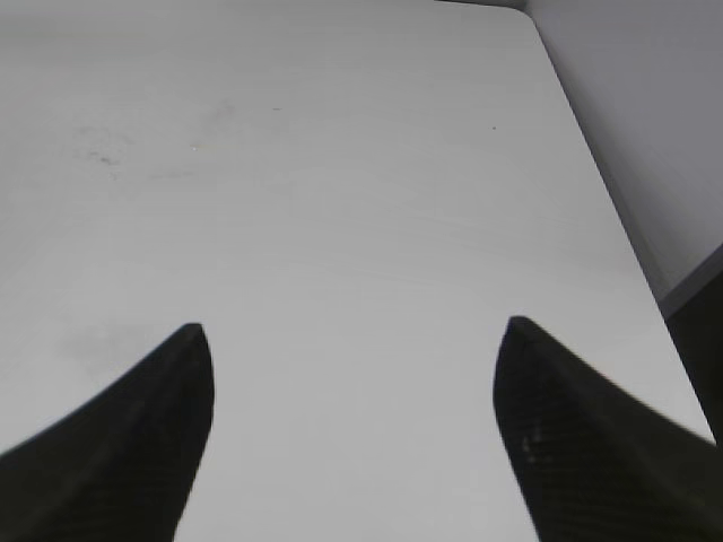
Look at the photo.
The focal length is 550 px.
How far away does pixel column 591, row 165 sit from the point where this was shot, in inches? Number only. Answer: 19.2
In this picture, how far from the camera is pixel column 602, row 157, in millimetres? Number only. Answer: 534
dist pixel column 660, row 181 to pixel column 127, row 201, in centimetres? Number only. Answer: 42.4
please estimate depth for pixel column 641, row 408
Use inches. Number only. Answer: 3.4
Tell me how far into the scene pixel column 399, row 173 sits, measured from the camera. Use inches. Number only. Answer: 17.9
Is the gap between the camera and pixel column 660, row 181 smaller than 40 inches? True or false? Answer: True
